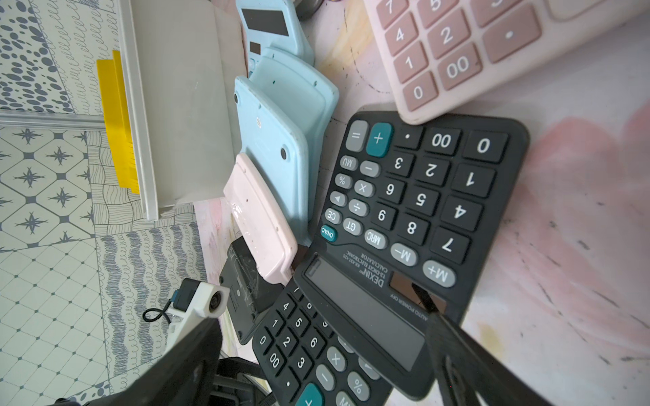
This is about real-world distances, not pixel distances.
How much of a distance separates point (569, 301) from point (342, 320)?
119 mm

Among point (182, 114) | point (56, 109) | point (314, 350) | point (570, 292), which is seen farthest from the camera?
point (56, 109)

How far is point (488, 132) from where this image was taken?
115 mm

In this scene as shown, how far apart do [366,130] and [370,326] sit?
0.420ft

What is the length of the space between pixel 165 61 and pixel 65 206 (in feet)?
2.205

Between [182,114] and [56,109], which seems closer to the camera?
[182,114]

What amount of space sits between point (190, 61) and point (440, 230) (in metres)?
0.326

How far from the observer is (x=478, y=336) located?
14.3 centimetres

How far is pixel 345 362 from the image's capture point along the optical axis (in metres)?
0.165

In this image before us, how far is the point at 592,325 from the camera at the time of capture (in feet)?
0.342

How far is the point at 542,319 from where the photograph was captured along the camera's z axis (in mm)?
117

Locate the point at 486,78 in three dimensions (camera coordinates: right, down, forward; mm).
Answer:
(81, -55, 112)

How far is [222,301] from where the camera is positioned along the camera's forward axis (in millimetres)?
277

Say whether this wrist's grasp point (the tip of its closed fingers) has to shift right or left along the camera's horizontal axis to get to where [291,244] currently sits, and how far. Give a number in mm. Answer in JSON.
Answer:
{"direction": "left", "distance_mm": 26}

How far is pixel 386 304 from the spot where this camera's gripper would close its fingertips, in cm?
7.3

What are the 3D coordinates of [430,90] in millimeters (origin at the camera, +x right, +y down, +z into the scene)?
(62, -57, 129)

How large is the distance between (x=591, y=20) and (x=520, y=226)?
84 mm

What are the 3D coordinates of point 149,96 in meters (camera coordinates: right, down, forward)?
(-0.186, -0.103, 0.245)

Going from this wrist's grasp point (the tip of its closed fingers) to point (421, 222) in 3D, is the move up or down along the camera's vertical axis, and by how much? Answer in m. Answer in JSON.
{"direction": "up", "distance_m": 0.037}

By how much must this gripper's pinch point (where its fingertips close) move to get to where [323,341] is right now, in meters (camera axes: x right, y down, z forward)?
(0.001, 0.055, 0.084)

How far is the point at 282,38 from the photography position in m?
0.220

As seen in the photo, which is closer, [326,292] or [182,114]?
[326,292]

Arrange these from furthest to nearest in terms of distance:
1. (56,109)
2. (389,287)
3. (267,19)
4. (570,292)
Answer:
(56,109)
(267,19)
(389,287)
(570,292)

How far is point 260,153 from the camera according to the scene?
21.3 cm

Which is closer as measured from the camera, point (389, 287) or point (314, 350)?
point (389, 287)

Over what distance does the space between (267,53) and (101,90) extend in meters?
0.392

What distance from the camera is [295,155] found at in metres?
0.160
